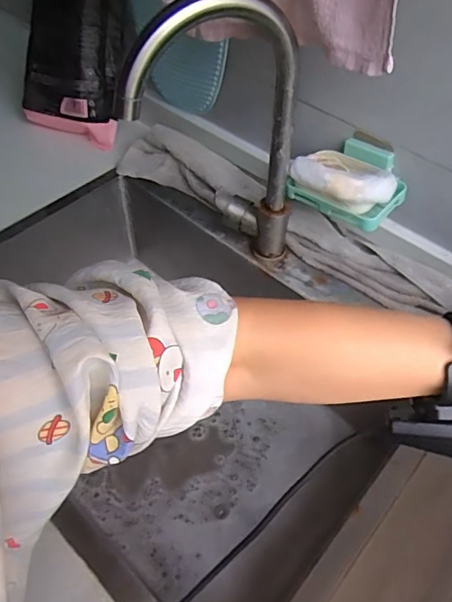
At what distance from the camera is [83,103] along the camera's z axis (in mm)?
751

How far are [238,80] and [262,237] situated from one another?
0.738ft

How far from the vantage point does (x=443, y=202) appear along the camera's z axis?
1.892 feet

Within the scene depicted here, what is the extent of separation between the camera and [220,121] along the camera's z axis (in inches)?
29.72

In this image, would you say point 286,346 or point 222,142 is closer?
point 286,346

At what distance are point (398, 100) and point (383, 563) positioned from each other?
0.467 meters

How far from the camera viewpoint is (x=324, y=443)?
2.221 feet

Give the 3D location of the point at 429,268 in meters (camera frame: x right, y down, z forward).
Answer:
(0.255, -0.041, 0.603)

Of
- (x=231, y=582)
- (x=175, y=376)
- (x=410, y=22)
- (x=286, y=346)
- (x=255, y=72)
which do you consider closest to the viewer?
(x=175, y=376)

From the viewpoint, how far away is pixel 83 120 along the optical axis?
30.00 inches

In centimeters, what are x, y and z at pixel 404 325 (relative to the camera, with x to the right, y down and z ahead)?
(10.9, 1.5, 29.5)

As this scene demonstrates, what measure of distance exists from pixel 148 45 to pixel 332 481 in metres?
0.537

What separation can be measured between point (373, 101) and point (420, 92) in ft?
0.171

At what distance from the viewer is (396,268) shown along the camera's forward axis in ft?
2.029

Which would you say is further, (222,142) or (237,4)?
(222,142)

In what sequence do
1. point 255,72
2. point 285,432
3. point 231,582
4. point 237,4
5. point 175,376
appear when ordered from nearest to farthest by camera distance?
point 175,376 < point 237,4 < point 231,582 < point 255,72 < point 285,432

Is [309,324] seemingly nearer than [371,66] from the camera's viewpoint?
Yes

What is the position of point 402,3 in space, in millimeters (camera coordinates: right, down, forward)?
(164, -277, 441)

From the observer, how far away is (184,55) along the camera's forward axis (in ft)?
2.170

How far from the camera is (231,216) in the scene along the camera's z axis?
644 millimetres

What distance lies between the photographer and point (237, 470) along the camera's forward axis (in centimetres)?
67.1

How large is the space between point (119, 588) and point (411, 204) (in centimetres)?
52.2
